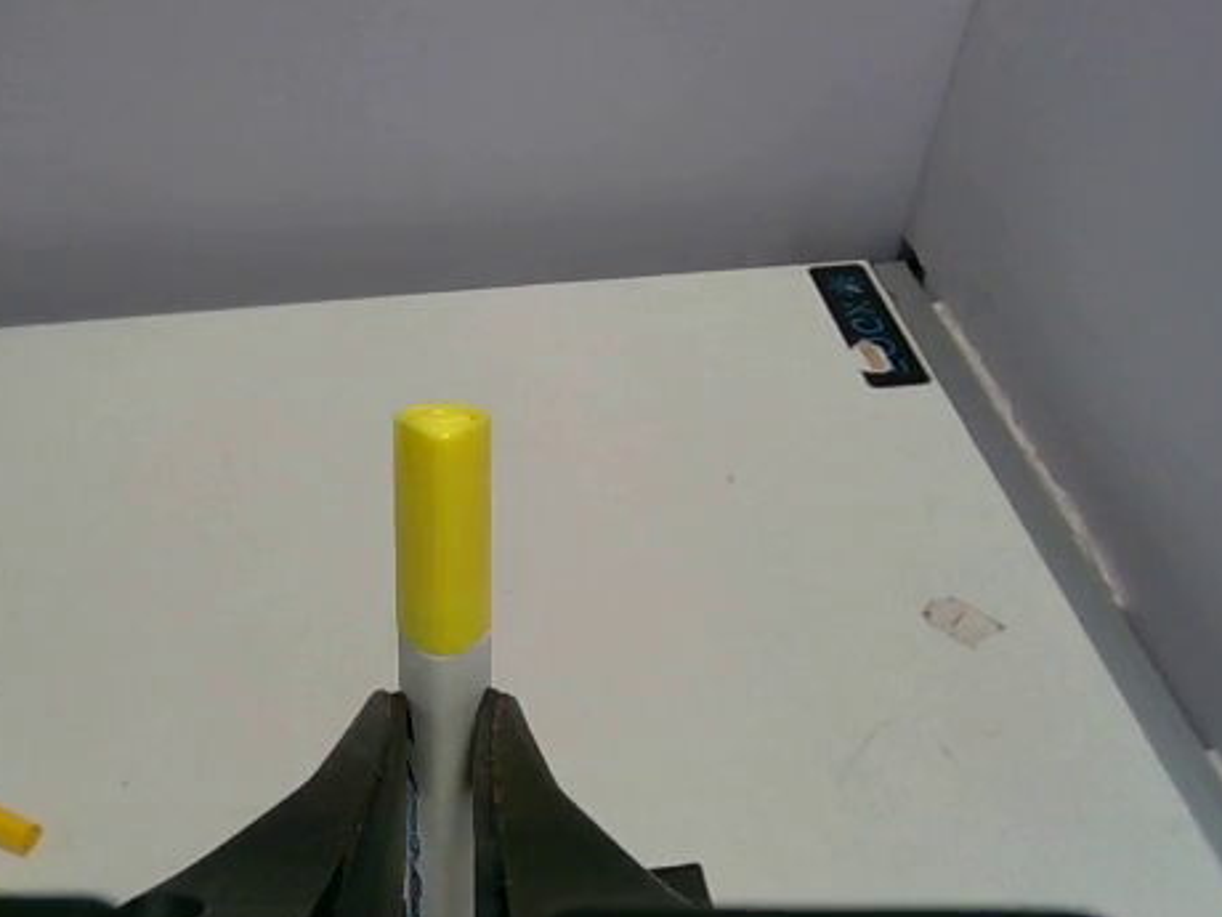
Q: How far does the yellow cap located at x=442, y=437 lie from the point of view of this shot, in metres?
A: 0.124
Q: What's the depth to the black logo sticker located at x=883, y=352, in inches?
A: 22.2
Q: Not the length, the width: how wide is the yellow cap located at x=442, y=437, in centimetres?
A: 1.2
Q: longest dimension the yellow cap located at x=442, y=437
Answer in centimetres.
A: 3.2
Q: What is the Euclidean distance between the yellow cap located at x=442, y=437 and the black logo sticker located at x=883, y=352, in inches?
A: 19.9
